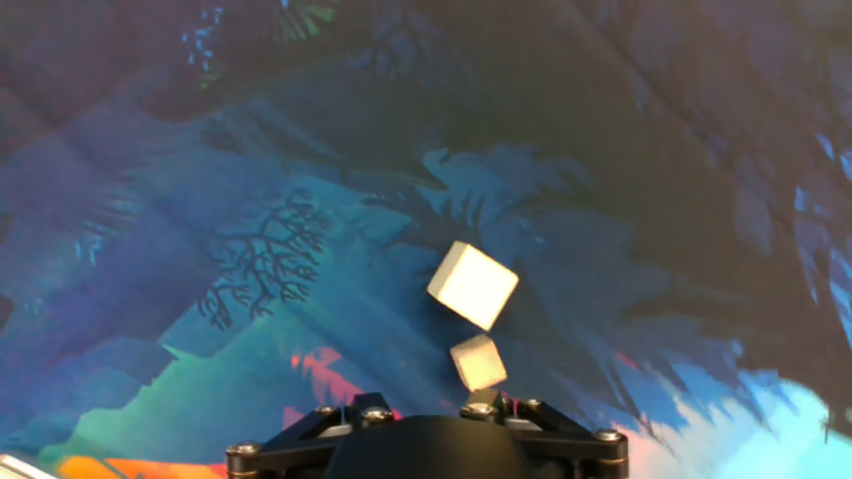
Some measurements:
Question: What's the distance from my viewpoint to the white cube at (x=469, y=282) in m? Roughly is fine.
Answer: Around 0.29 m

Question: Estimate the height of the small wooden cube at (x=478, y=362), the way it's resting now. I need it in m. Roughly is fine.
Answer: Around 0.02 m

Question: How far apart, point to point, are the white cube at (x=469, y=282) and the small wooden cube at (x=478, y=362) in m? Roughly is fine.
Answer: Around 0.04 m

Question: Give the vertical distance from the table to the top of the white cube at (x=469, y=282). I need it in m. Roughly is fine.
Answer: Around 0.03 m

